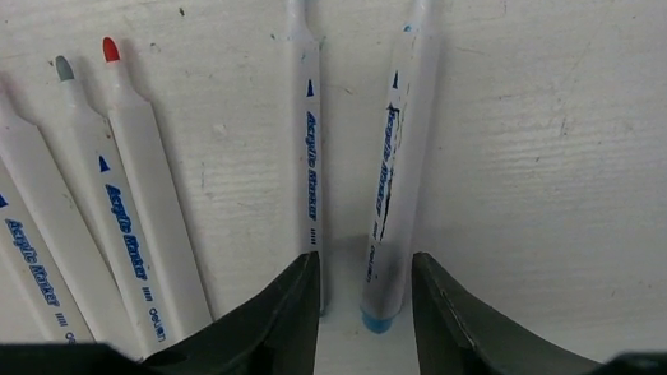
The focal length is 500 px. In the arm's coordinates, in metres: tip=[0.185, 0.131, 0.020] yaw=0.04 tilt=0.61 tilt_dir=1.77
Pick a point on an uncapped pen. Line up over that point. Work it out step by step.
Uncapped pen: at (393, 165)
Spot straight below the gripper: (367, 238)
Error right in the image ~ 0.008 m
Error up in the image ~ 0.024 m
Image right, in the arm's axes = (cos(yaw), sin(yaw)) = (cos(0.04), sin(0.04)) = (0.999, 0.040)
Image up, in the arm's axes = (-sin(yaw), cos(yaw)) = (-0.040, 0.999)
Move = error right * image right + error up * image up = 0.008 * (0.999, 0.040) + 0.024 * (-0.040, 0.999) = (0.007, 0.024) m
Target = tip + move = (0.185, 0.131) + (0.007, 0.024) = (0.192, 0.155) m
Distance to move = sqrt(0.007**2 + 0.024**2) = 0.025 m
Lined up to begin with (within 0.02 m)? 0.025 >= 0.02, so no
